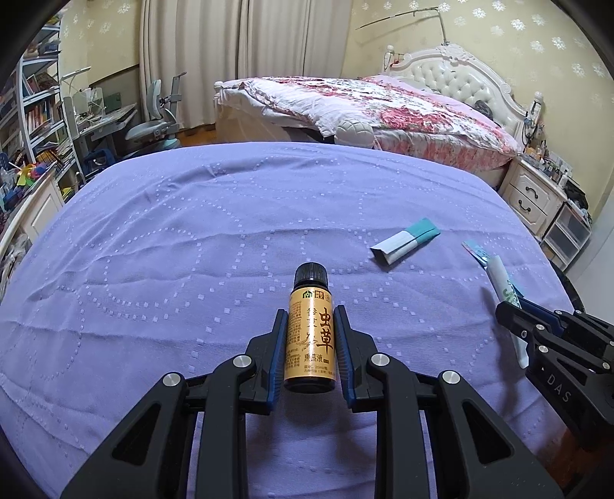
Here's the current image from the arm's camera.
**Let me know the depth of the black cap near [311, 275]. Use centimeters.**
About 12.8 cm from the camera.

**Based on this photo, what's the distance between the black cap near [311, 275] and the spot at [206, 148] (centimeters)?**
That's roughly 31.4 cm.

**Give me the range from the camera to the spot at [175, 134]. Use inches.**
Around 82.2 in.

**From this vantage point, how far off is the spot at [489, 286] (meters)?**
Looks like 0.169 m.

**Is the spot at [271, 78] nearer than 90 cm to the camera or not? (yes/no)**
no

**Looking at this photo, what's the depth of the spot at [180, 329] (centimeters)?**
Somewhere near 12.6 cm.

